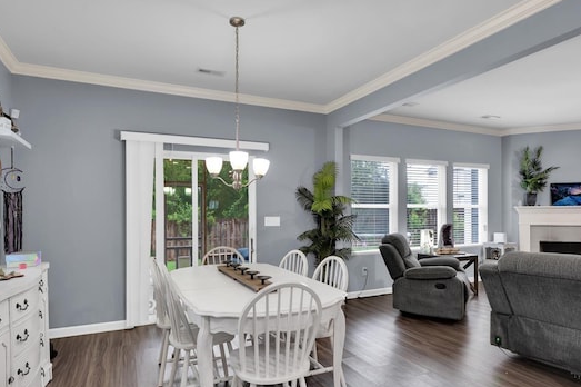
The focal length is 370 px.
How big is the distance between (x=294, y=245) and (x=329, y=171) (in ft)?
3.77

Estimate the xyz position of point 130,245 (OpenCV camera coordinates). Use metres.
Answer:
(-1.86, 0.60, 4.18)

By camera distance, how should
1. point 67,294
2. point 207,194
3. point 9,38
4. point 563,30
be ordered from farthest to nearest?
1. point 207,194
2. point 67,294
3. point 9,38
4. point 563,30

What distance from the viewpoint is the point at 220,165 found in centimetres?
303

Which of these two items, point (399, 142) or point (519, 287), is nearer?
point (519, 287)

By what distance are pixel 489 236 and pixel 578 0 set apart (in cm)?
551

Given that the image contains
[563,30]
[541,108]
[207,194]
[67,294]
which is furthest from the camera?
[541,108]

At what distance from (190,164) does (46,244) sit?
1.82 m

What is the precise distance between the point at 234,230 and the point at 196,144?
1234mm

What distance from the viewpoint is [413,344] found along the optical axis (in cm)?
369

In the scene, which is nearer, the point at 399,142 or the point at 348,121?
the point at 348,121

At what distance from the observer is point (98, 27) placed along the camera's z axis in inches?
121

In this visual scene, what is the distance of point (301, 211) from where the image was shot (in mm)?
5354

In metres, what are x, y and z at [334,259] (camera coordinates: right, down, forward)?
(0.38, 0.57, 3.16)

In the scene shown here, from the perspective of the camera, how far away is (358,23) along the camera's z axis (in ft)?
10.3

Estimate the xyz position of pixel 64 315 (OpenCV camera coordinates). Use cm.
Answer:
(-247, 133, 389)

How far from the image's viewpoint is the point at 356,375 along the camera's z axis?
9.80ft

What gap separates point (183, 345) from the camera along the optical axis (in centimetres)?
243

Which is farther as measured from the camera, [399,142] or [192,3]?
[399,142]

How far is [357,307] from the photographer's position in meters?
5.10

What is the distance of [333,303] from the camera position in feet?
7.55

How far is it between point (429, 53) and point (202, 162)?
9.36 ft

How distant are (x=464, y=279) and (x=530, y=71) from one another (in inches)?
101
